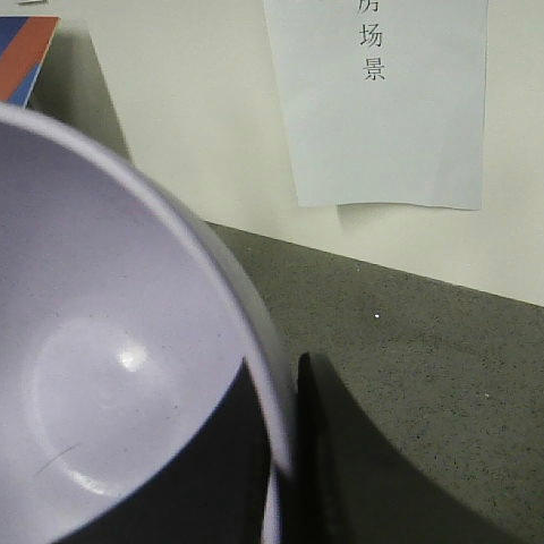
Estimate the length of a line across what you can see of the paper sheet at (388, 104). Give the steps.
Real span ≈ 20.1 cm
Opposite edges: (282, 104), (483, 104)
Apparent span = 483 - 282 = 201 px
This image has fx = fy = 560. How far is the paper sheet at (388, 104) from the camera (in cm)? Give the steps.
Depth = focal length · real span / apparent span = 560 · 20.1 / 201 = 56.0 cm
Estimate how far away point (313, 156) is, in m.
0.62
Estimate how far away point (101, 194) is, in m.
0.13
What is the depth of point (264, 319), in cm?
10.0
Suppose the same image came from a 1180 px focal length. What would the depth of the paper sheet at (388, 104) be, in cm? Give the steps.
Depth = focal length · real span / apparent span = 1180 · 20.1 / 201 = 118.0 cm
